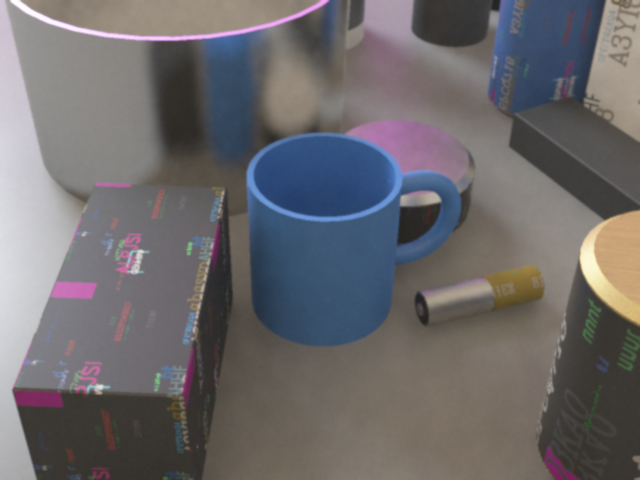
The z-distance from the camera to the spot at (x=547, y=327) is 0.472 meters.
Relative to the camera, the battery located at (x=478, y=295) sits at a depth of 0.466 meters.
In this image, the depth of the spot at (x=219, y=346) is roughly 0.435 meters.
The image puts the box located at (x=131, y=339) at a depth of 0.360 meters.
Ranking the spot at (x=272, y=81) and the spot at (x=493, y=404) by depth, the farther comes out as the spot at (x=272, y=81).
